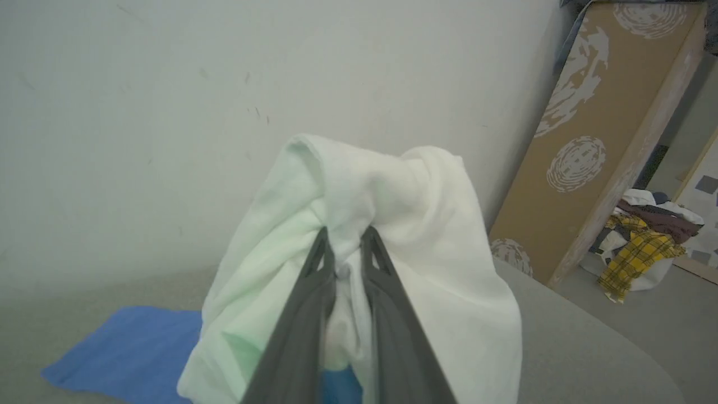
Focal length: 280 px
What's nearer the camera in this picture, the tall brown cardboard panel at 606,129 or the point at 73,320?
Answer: point at 73,320
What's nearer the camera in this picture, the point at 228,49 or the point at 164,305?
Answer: point at 164,305
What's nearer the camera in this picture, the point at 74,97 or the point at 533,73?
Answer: point at 74,97
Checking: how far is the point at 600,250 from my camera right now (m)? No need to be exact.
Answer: 1.16
